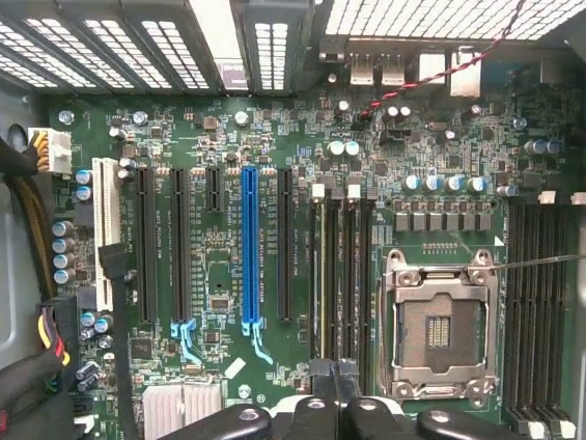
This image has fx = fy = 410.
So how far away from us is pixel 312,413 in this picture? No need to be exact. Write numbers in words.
ten centimetres
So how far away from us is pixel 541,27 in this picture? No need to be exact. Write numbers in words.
twenty centimetres
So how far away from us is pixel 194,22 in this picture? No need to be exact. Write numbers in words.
fifteen centimetres
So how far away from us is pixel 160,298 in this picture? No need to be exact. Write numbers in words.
twenty-five centimetres
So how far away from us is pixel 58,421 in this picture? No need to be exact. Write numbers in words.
twenty-one centimetres
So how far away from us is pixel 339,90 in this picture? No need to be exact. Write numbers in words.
twenty-four centimetres
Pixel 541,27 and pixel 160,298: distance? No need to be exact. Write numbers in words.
twenty-five centimetres
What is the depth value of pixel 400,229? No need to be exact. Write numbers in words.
twenty-four centimetres
